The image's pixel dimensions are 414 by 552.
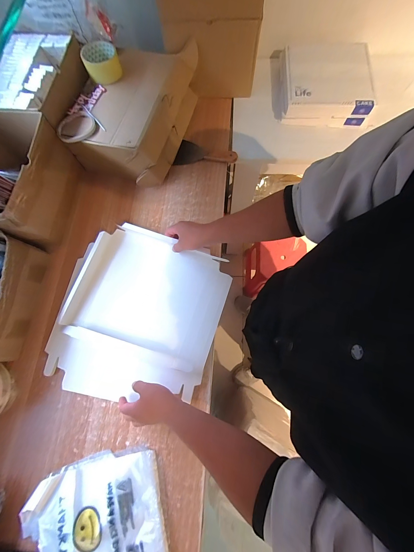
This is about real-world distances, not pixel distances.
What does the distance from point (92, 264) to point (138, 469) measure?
447 mm

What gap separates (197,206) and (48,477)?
0.670m

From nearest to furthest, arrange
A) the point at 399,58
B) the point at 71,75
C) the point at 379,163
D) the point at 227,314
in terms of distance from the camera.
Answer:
1. the point at 379,163
2. the point at 71,75
3. the point at 399,58
4. the point at 227,314

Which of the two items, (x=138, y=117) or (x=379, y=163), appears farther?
(x=138, y=117)

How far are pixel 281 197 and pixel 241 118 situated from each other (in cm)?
45.3

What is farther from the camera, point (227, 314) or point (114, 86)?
point (227, 314)

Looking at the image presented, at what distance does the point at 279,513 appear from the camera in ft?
0.738

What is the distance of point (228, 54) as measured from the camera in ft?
1.983

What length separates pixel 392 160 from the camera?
21.2cm

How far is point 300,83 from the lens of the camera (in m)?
0.626

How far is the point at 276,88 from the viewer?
66.8cm

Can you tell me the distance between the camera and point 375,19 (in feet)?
2.180

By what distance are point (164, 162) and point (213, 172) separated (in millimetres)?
140

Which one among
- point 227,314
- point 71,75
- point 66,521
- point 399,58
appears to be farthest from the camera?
point 227,314

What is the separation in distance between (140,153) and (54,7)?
34.1 centimetres

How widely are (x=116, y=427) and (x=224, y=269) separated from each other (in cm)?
101.5

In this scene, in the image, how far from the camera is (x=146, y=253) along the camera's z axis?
21.79 inches

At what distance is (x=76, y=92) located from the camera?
1.757ft

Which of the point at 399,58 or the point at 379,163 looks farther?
the point at 399,58

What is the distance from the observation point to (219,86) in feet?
2.223

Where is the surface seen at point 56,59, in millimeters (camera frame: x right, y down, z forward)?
(-364, -525, 542)

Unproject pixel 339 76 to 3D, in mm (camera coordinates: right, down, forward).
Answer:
(386, -578, 650)

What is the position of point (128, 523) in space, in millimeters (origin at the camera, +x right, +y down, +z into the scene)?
(-147, 461, 418)
